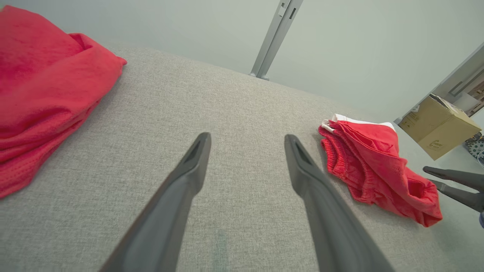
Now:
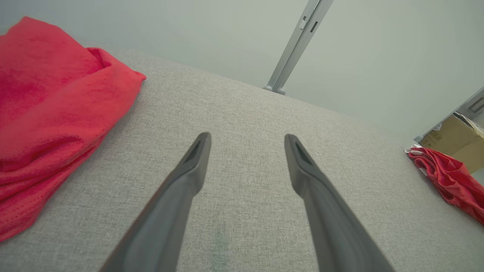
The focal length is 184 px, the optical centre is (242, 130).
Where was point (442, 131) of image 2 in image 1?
[420, 112]
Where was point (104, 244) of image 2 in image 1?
[94, 199]
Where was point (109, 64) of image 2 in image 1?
[91, 46]
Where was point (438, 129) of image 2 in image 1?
[416, 110]
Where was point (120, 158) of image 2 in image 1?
[105, 130]
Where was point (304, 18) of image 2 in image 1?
[282, 4]
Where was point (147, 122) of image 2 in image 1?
[130, 101]
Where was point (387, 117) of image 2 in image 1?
[367, 100]
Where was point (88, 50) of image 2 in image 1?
[70, 35]
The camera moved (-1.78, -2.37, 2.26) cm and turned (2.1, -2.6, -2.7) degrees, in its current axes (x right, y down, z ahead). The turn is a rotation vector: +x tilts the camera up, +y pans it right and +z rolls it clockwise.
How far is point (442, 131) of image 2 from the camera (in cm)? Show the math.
In image 1: (420, 112)
Lens distortion: too large to triangulate
Depth ≈ 90.5 cm
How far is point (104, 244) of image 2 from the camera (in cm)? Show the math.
In image 1: (94, 199)
Lens distortion: too large to triangulate
Depth ≈ 11.7 cm
